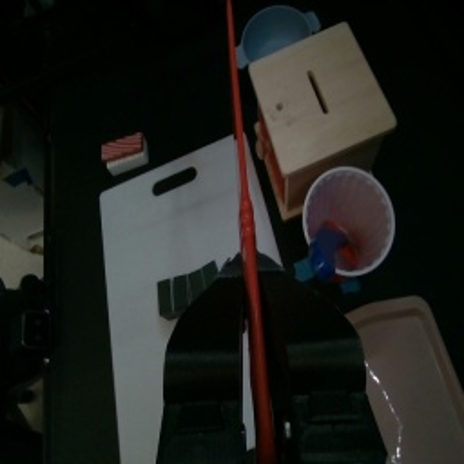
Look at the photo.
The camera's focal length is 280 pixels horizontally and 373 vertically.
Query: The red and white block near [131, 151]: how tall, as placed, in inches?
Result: 1.2 inches
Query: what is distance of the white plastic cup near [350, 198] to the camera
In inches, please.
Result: 14.5 inches
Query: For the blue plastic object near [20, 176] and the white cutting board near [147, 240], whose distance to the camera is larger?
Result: the blue plastic object
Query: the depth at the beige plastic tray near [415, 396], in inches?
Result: 13.7 inches
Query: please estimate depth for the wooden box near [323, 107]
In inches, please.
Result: 15.1 inches
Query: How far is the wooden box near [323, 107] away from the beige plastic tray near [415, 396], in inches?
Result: 11.8 inches
